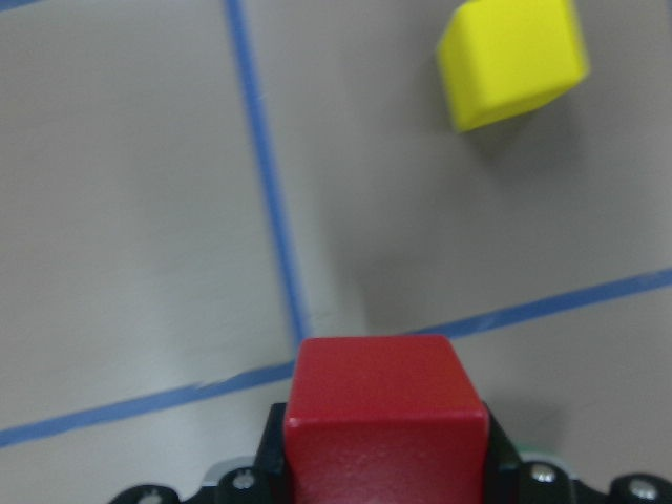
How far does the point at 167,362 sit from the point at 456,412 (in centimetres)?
20.0

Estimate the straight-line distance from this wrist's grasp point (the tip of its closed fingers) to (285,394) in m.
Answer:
0.126

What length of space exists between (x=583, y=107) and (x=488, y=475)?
21.9 centimetres

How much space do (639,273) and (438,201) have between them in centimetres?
11.9

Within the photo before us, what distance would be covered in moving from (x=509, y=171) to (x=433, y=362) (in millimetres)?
158

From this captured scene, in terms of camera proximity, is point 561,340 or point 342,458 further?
point 561,340

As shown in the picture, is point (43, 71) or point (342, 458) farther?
point (43, 71)

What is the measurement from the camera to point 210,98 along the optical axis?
27.1cm

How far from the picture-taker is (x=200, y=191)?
0.273m

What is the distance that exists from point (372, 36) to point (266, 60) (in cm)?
6.0

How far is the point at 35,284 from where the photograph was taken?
0.277 metres

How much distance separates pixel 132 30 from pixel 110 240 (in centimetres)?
11.8

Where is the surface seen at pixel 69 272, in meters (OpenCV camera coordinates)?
(-0.153, 0.011, 0.276)

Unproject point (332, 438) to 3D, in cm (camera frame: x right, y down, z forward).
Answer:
(-0.2, 4.7, 12.4)

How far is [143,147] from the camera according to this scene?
0.894ft

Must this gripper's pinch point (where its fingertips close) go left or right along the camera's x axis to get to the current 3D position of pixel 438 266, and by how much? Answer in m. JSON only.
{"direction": "right", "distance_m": 0.043}

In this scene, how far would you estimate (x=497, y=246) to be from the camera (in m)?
0.271

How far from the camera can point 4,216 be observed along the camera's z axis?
276 millimetres

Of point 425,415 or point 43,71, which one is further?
point 43,71

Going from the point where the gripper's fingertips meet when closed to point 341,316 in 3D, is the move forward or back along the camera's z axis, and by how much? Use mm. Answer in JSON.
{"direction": "forward", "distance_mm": 114}

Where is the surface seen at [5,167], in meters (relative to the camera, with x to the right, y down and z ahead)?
(-0.189, -0.049, 0.275)

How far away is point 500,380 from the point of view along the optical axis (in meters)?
0.274

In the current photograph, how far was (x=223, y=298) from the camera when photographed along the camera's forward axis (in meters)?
0.275

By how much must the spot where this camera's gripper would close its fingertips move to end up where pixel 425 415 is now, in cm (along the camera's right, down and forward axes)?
(1.0, -1.6, -3.6)

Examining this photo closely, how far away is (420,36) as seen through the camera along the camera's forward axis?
0.267 meters
